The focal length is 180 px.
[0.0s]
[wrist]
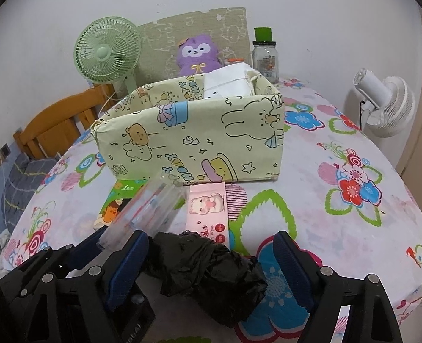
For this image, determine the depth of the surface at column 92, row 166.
Approx. 301 mm.
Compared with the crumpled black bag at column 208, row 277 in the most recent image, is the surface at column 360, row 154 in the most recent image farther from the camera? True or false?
True.
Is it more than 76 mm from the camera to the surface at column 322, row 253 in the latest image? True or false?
True.
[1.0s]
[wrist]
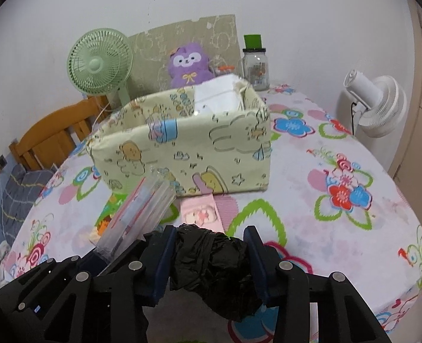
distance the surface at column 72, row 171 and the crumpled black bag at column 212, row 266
Approx. 424 mm.
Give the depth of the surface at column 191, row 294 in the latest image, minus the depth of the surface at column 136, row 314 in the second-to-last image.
71 mm.
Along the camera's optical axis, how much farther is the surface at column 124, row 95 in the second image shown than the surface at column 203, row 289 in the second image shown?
Approx. 459 mm.
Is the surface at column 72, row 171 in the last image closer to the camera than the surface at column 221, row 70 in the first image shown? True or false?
False.
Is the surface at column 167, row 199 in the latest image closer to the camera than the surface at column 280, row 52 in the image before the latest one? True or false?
True.
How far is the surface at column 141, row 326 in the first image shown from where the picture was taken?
Approx. 60 mm.
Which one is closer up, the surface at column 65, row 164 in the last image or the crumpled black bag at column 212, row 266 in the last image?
The crumpled black bag at column 212, row 266 in the last image.
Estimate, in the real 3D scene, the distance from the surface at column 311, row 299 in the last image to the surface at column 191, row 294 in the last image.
Approx. 109 mm.
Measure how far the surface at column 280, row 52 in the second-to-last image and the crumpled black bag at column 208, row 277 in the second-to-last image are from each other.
Approx. 741 mm.
